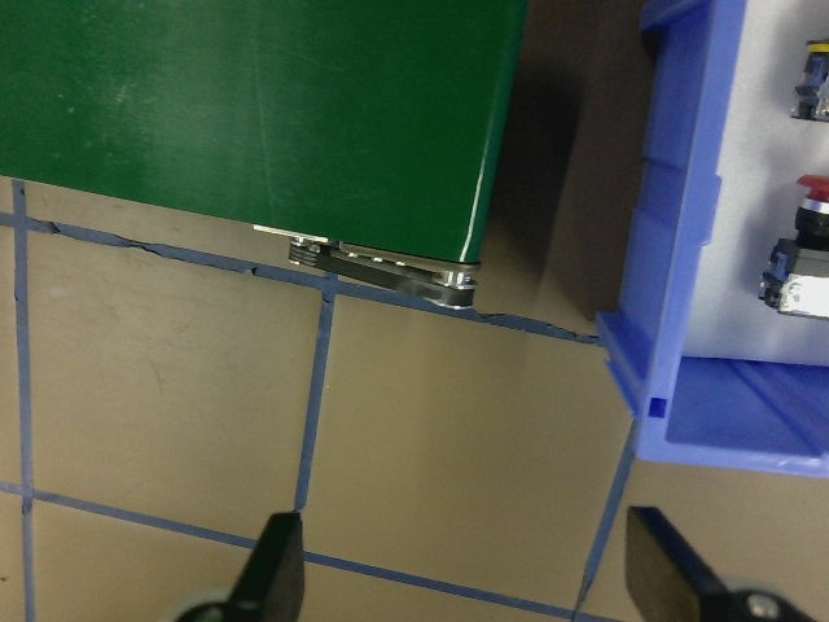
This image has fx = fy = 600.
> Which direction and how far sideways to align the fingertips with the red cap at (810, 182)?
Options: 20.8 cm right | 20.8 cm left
20.8 cm right
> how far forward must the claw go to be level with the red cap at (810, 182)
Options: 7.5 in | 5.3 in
7.5 in
